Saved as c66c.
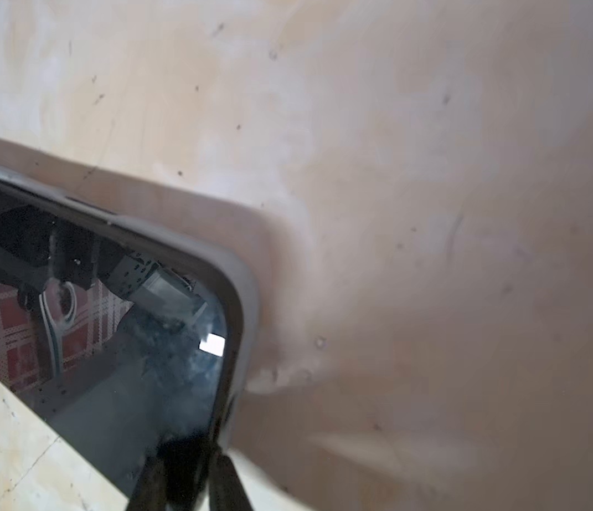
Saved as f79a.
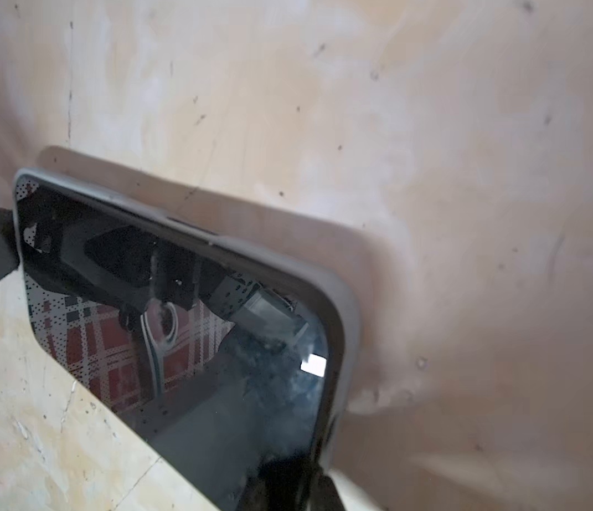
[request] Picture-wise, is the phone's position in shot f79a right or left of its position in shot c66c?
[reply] right
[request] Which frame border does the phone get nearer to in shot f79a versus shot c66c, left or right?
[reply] right
